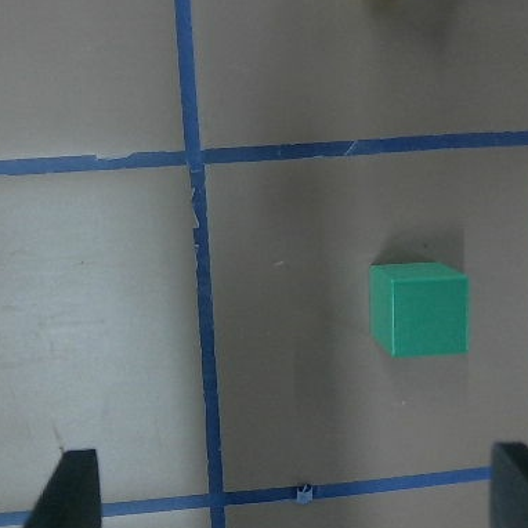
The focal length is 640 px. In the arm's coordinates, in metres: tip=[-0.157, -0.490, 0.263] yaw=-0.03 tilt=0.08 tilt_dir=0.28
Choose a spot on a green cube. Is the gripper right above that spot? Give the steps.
Green cube: at (419, 297)
Spot straight below the gripper: (229, 281)
Error right in the picture ≈ 0.113 m
Error up in the picture ≈ -0.005 m
Picture right, in the arm's axes = (cos(yaw), sin(yaw)) = (cos(-0.03), sin(-0.03)) = (1.000, -0.030)
Picture up, in the arm's axes = (-sin(yaw), cos(yaw)) = (0.030, 1.000)
Move = error right * picture right + error up * picture up = 0.113 * (1.000, -0.030) + (-0.005) * (0.030, 1.000) = (0.113, -0.008) m
New position = tip + move = (-0.157, -0.490) + (0.113, -0.008) = (-0.044, -0.498) m
Length of the move = sqrt(0.113^2 + (-0.008)^2) = 0.113 m
Lined up (within 0.02 m)? 0.113 >= 0.02, so no
